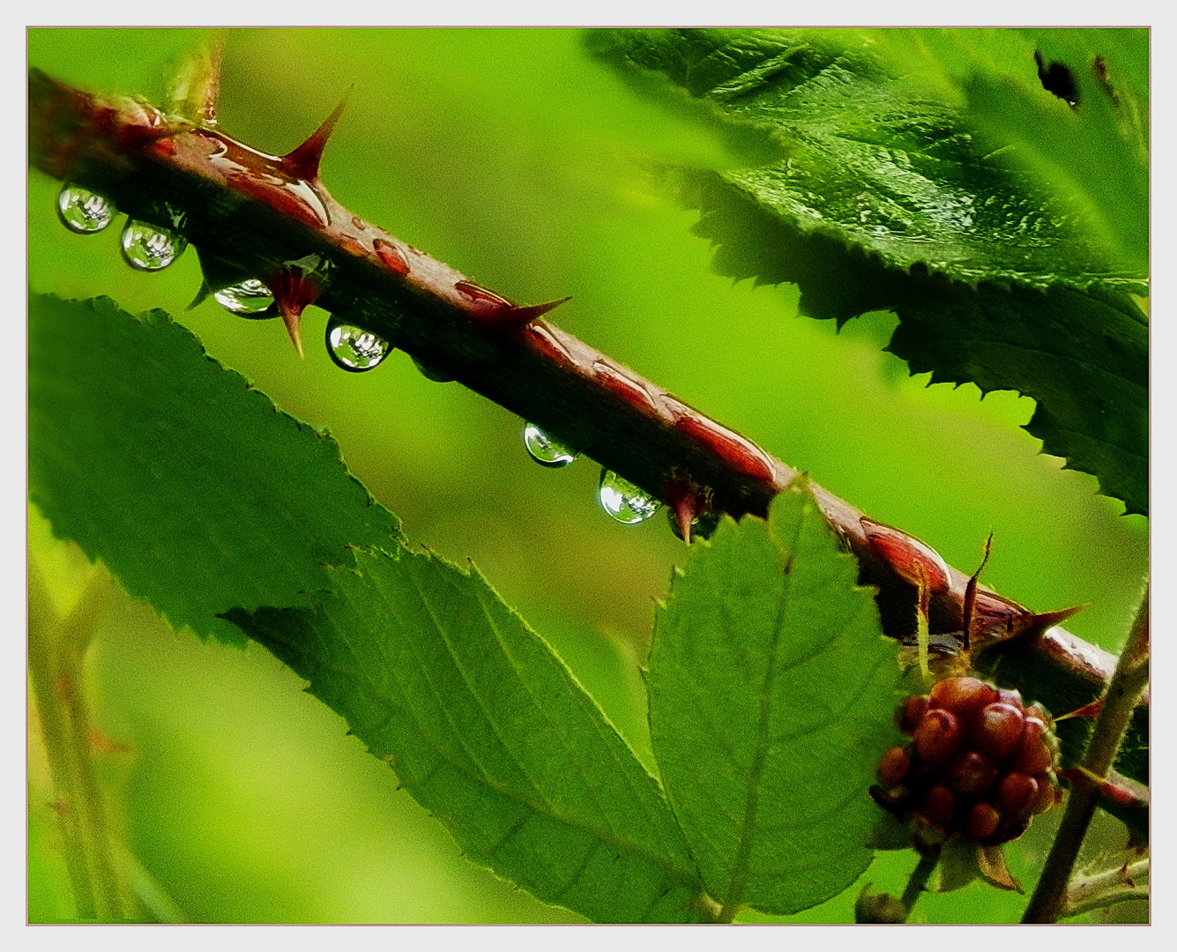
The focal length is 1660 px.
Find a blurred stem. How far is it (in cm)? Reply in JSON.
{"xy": [70, 743], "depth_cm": 18.0}
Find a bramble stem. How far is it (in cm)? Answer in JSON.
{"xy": [483, 341], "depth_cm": 14.4}
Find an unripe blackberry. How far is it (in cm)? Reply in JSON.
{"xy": [972, 762], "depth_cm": 13.3}
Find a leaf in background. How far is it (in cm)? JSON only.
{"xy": [945, 204], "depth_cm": 15.9}
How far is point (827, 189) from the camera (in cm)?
15.8
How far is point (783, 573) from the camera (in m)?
0.129
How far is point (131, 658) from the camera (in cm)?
18.9
